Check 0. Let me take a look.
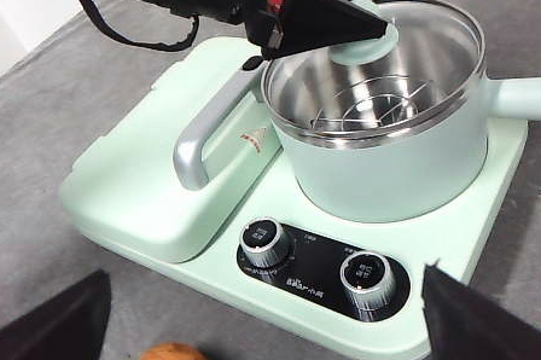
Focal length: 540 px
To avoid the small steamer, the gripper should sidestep left.
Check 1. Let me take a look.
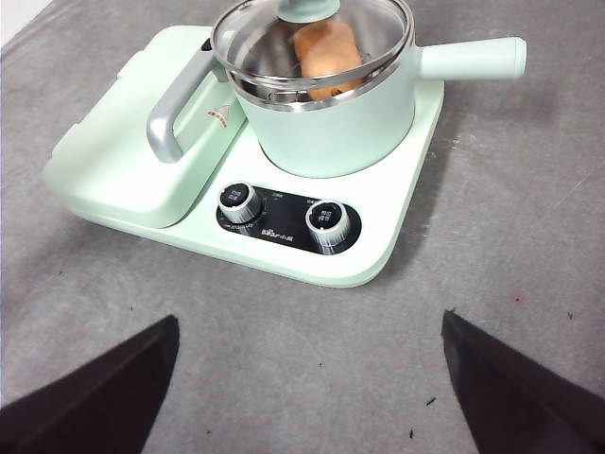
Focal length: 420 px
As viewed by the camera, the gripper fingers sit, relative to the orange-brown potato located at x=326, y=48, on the left.
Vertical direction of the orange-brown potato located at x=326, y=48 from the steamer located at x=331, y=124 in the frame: up
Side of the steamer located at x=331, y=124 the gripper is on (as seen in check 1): left
